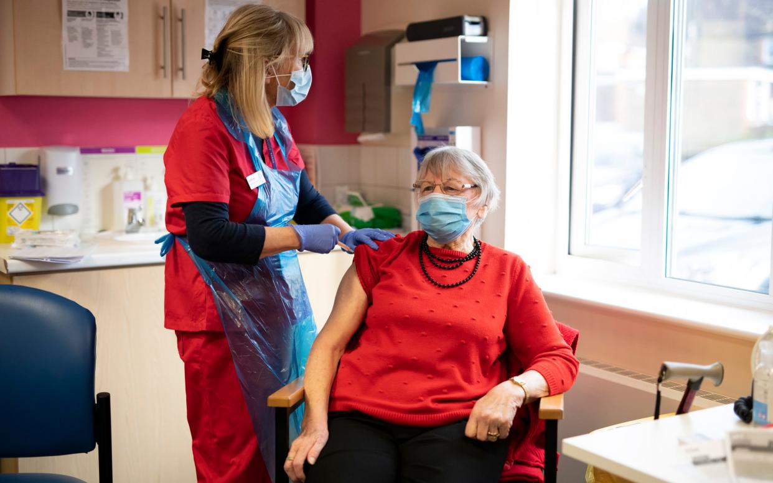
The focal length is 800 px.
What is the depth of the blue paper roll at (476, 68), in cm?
297.7
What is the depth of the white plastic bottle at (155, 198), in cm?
347.7
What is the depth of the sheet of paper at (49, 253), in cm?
265.8
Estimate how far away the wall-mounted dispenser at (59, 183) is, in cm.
323.8
